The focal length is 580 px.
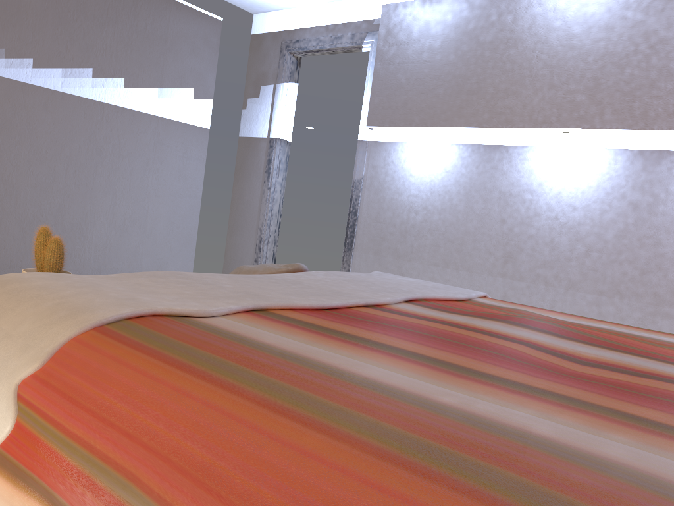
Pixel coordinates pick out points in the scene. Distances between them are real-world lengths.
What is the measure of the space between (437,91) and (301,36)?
157 centimetres

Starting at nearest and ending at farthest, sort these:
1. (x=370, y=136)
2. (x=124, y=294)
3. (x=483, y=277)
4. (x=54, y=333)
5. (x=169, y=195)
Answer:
1. (x=54, y=333)
2. (x=124, y=294)
3. (x=483, y=277)
4. (x=370, y=136)
5. (x=169, y=195)

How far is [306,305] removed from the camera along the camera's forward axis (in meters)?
1.43

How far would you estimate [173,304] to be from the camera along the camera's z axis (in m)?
1.21

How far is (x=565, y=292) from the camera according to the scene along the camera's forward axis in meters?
3.42

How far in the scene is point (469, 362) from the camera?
108 cm

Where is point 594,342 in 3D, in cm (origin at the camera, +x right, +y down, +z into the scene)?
(67, 23, 152)

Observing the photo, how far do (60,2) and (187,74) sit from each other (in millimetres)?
1063

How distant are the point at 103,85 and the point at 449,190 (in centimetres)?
254

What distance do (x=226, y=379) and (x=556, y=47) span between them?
3.10 metres

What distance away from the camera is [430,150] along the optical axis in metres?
4.00

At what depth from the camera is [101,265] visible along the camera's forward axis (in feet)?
14.2

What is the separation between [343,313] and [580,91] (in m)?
2.41

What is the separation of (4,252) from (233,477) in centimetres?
373

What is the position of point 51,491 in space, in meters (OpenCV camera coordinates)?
(-0.40, 0.33, 0.82)

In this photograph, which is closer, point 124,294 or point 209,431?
point 209,431

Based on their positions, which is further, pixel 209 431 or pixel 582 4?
pixel 582 4

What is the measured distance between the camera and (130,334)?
1.01 m

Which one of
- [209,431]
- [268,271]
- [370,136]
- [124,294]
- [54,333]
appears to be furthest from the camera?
[370,136]

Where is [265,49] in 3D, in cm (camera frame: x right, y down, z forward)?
(-61, -175, 502)

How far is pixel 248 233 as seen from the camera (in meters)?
5.08

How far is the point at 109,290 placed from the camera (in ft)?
4.16
